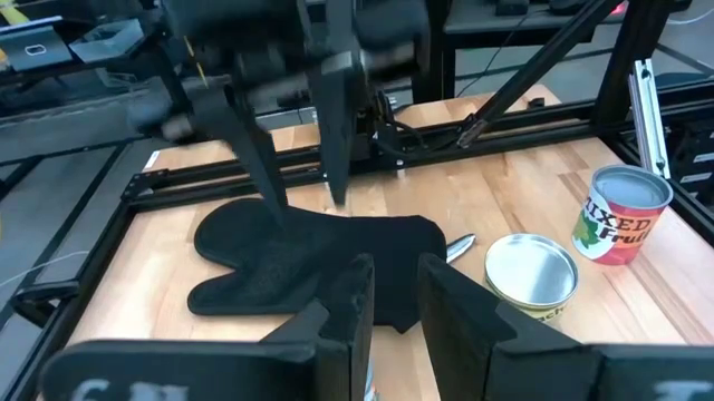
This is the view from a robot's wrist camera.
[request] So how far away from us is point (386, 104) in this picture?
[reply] Roughly 21.5in.
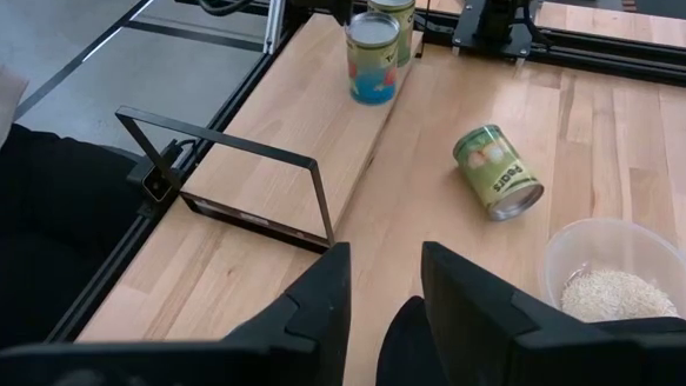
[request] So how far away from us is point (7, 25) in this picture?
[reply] Roughly 90.2in.
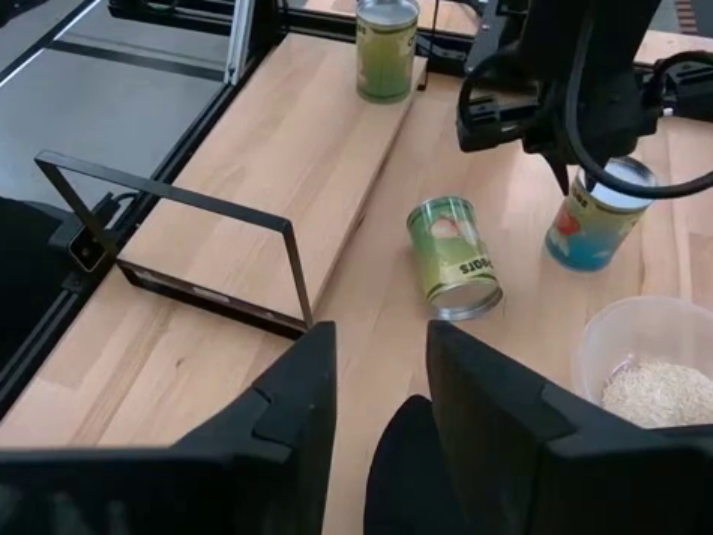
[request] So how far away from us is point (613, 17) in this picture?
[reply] Roughly 9.9in.
